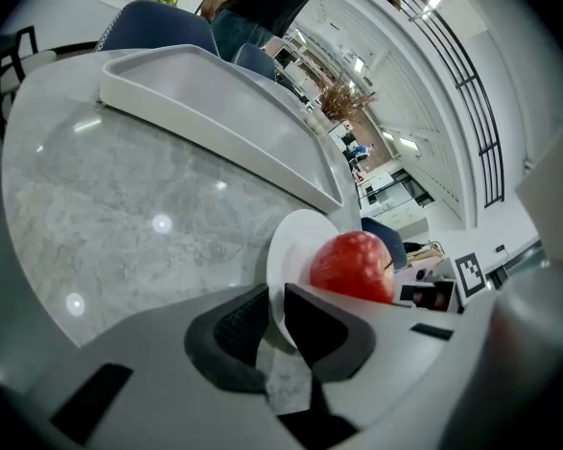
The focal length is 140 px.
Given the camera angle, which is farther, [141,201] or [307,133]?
[307,133]

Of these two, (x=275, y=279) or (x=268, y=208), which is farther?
(x=268, y=208)

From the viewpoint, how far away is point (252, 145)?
0.433 ft

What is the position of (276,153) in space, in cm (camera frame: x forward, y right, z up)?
(20.9, -0.7, 11.0)

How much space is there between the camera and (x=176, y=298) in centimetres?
7.5

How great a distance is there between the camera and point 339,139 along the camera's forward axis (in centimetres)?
395.0

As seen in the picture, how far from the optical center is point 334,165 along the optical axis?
1.696ft

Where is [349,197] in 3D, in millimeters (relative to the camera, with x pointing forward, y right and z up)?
(476, 239, 96)

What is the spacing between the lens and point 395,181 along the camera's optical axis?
4.092 m

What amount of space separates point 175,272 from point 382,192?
5608mm

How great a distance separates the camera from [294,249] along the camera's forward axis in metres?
0.156

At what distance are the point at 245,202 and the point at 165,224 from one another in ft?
0.251

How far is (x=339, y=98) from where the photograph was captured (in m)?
0.403

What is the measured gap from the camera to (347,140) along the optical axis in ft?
12.721

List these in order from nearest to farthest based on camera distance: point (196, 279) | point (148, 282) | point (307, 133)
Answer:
point (148, 282)
point (196, 279)
point (307, 133)

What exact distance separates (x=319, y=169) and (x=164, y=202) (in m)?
0.308

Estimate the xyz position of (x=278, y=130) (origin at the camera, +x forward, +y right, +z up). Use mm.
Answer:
(249, -4, 185)

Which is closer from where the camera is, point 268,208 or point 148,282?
point 148,282

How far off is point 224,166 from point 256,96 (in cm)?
24.4

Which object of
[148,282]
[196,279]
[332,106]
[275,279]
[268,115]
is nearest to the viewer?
[148,282]

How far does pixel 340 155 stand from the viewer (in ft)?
2.418

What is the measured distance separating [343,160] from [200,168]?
0.838 meters

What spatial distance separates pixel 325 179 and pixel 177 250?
0.991 ft
